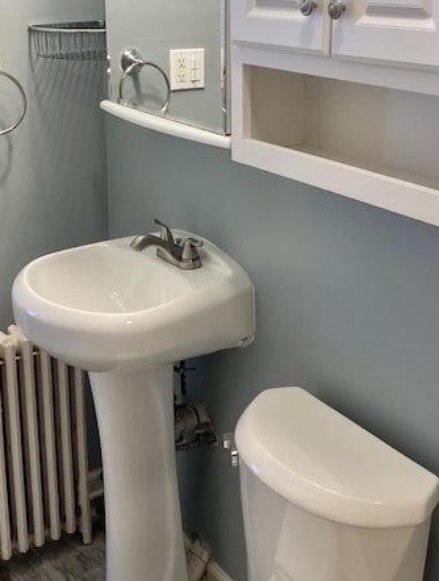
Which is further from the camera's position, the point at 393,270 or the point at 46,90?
the point at 46,90

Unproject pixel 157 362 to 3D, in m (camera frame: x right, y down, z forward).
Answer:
(-0.12, 0.14, 1.76)

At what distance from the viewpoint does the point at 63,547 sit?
8.01 ft

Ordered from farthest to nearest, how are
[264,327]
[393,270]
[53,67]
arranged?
[53,67], [264,327], [393,270]

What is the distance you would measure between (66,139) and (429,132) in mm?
1161

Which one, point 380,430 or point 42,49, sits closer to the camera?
point 380,430

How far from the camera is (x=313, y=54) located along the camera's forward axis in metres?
1.33

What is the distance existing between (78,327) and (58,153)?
737mm

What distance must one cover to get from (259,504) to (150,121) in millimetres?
847

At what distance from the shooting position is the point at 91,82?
2282 mm

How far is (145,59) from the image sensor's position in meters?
1.99

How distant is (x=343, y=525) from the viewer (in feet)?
4.58

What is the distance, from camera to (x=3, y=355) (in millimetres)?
2168

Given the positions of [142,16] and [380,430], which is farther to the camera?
[142,16]

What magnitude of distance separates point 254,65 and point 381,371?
58 centimetres

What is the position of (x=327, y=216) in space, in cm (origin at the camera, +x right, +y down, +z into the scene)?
(20, -14, 163)

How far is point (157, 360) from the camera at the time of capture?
1759 millimetres

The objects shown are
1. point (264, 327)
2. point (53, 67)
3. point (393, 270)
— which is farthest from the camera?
point (53, 67)

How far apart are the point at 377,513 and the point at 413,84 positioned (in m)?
0.65

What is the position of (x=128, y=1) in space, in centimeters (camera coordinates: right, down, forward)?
(-21, -66, 201)

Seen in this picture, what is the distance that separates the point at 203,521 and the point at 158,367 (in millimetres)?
593

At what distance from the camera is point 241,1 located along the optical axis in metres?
1.44

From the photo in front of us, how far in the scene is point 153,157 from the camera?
2150mm
